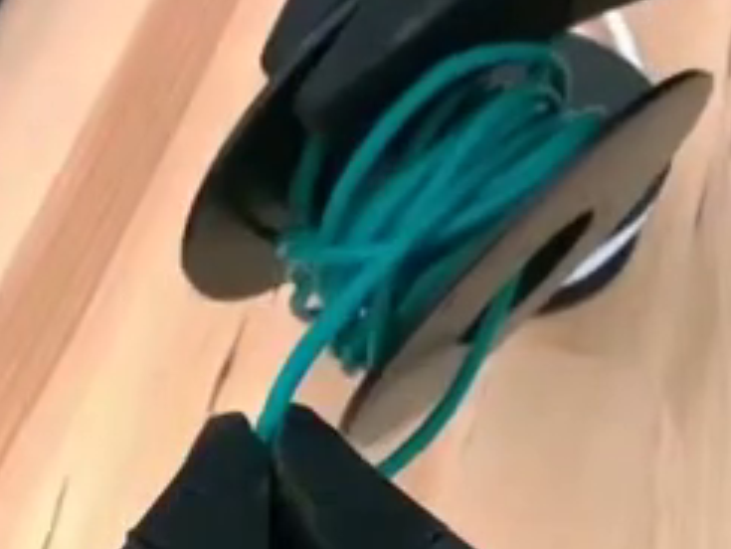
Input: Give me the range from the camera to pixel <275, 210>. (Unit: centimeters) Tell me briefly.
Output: Relative to the camera, pixel <275, 210> sits at a depth of 13.0 centimeters.
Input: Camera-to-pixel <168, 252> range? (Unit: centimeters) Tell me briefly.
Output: Pixel <168, 252> appears at a camera distance of 26.8 centimeters.
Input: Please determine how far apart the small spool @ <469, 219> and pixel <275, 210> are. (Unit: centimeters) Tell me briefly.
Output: The small spool @ <469, 219> and pixel <275, 210> are 2.6 centimeters apart.
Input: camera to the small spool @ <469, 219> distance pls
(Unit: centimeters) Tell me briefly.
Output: Seen from the camera, the small spool @ <469, 219> lies at a depth of 11.9 centimeters.
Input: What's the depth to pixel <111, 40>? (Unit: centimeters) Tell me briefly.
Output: The camera sees pixel <111, 40> at a depth of 30.3 centimeters.
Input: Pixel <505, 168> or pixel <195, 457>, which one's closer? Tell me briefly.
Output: The nearer to the camera, of pixel <195, 457> and pixel <505, 168>, is pixel <195, 457>.
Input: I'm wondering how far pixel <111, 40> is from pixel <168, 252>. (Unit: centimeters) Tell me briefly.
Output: The Euclidean distance from pixel <168, 252> to pixel <111, 40> measures 8.2 centimeters.
